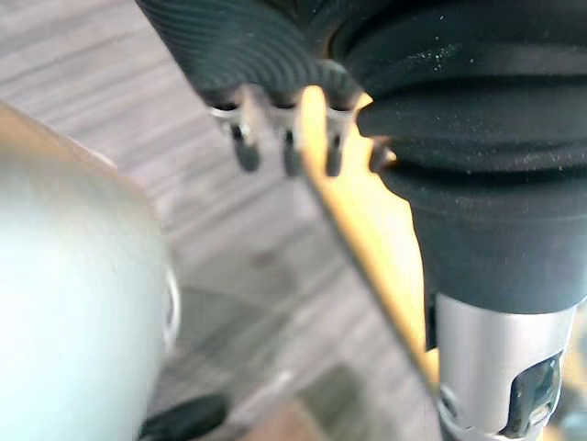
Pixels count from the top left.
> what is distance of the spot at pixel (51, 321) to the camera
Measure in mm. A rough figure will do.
127 millimetres
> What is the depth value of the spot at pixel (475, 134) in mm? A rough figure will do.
54 millimetres
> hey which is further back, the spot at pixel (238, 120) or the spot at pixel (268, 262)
the spot at pixel (268, 262)
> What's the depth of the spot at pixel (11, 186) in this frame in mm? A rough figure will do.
127 millimetres
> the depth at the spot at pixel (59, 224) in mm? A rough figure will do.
139 millimetres
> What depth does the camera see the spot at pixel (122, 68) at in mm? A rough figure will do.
532 millimetres
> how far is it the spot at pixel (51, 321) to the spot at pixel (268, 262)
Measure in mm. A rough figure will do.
478 millimetres
